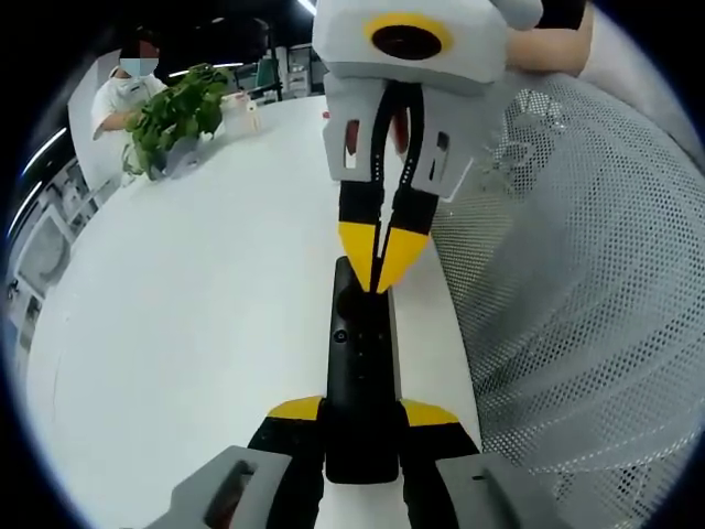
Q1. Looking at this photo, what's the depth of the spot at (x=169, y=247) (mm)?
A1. 213 mm

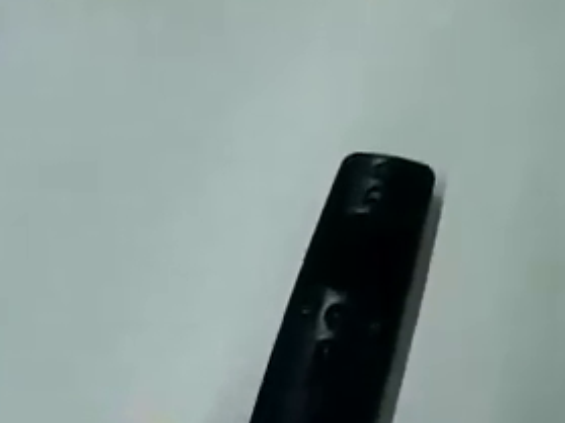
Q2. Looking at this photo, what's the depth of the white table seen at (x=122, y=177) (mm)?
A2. 207 mm

